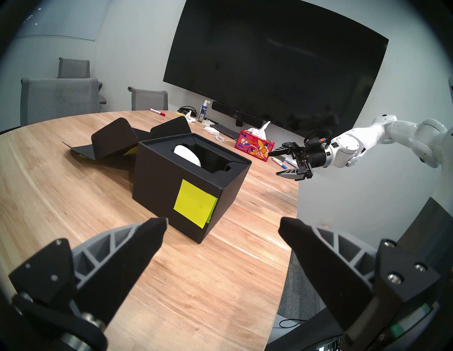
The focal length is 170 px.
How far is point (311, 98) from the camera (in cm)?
119.5
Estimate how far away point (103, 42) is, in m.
1.740
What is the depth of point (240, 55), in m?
1.275
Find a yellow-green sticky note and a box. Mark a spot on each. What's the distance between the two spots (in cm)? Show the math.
Yellow-green sticky note: at (194, 204), depth ≈ 34.3 cm
Box: at (249, 143), depth ≈ 108.8 cm
Difference across the image ≈ 33.7 cm
Depth difference = 108.8 − 34.3 = 74.5 cm
Distance = √(difference across the image² + depth difference²) = √(33.7² + 74.5²) = 81.8 cm
